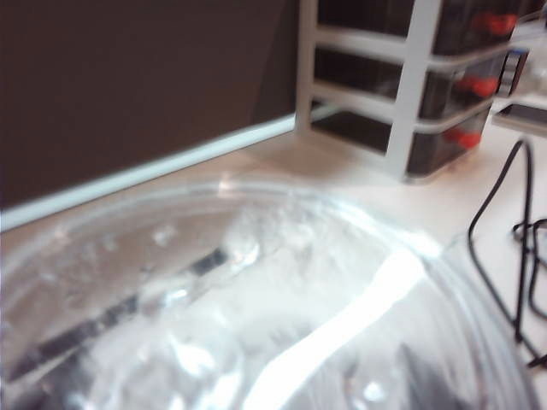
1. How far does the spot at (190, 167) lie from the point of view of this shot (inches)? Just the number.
16
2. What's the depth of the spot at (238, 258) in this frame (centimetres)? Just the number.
28
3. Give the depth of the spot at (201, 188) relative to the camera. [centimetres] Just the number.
36
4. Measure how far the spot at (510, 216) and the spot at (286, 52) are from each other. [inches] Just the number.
10
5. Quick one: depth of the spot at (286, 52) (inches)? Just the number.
16
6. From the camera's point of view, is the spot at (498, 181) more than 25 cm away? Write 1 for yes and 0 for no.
1
